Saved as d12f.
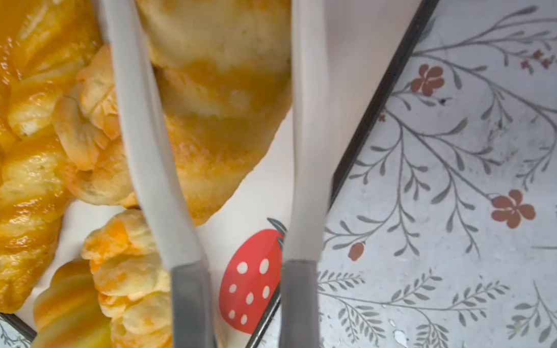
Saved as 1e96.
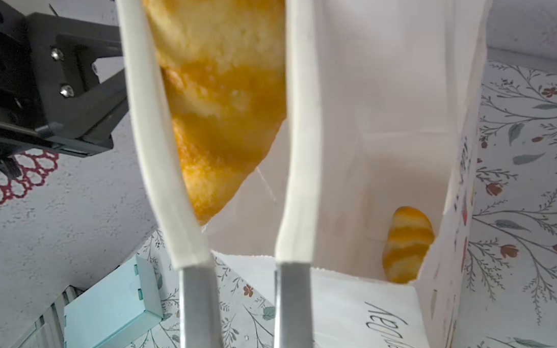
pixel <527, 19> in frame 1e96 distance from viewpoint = 50.7 centimeters
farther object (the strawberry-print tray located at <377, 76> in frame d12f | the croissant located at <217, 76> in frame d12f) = the strawberry-print tray
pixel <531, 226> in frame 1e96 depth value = 37.9 centimeters
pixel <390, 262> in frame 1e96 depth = 39.2 centimeters
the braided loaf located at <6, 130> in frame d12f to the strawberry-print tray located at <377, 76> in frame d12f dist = 24.3 centimeters
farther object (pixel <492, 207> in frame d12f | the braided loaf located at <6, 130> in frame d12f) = the braided loaf located at <6, 130> in frame d12f
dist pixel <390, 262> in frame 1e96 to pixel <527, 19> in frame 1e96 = 36.8 centimeters
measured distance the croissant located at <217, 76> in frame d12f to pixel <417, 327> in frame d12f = 17.3 centimeters
